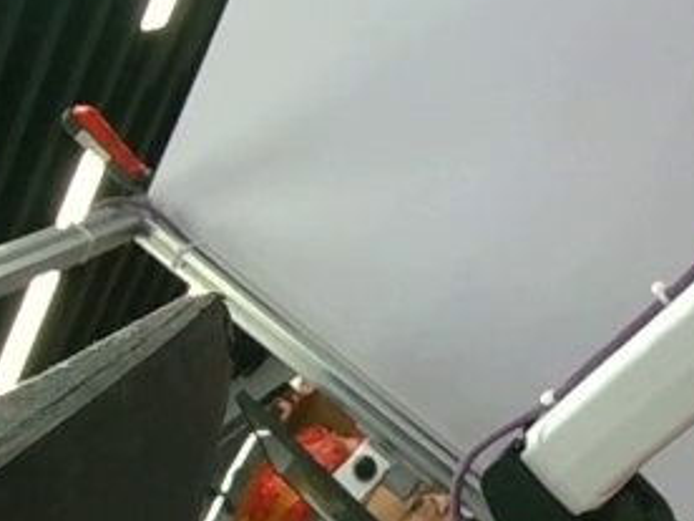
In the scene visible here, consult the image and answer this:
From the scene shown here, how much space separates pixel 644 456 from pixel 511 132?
1.327 ft

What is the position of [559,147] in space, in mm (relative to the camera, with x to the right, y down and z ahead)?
(181, -95, 897)

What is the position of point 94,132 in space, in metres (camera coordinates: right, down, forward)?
(-0.248, -0.132, 1.147)

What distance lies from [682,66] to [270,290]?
0.48 m

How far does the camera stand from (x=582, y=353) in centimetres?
94.9

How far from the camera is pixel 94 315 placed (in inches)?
167.41

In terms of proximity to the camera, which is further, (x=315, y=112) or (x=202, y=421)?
(x=315, y=112)

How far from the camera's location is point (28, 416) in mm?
105

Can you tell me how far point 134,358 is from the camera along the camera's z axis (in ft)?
0.40

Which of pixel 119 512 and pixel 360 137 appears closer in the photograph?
pixel 119 512

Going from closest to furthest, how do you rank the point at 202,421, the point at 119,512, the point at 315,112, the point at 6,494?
the point at 6,494 → the point at 119,512 → the point at 202,421 → the point at 315,112

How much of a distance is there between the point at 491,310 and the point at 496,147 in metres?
0.15

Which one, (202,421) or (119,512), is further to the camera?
(202,421)

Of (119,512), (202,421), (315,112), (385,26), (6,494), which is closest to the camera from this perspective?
(6,494)

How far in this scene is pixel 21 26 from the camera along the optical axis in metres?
2.68

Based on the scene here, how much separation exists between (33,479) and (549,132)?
0.83 m

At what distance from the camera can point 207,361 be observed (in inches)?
5.68

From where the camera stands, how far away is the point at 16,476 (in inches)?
3.80

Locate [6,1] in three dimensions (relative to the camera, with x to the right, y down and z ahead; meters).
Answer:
(-0.758, -0.593, 2.586)

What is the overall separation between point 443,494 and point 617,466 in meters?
0.49

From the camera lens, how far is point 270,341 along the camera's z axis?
109.3 cm

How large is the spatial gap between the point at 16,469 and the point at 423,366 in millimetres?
955

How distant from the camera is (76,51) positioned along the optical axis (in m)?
2.89
